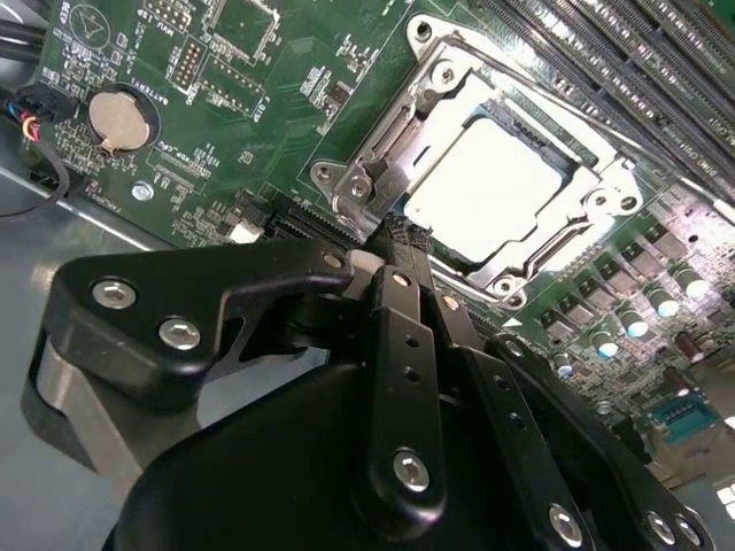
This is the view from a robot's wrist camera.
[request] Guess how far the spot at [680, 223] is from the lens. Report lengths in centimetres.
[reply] 16.4 centimetres or so.
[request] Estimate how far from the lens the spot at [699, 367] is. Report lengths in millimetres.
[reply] It's roughly 201 millimetres from the lens.
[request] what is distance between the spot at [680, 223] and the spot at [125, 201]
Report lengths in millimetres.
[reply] Around 207 millimetres.
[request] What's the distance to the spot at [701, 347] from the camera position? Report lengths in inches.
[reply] 7.6 inches or so.
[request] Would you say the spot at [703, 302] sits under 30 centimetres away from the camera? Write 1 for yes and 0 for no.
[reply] 1
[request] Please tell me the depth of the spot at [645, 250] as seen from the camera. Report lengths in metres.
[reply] Depth: 0.170 metres.
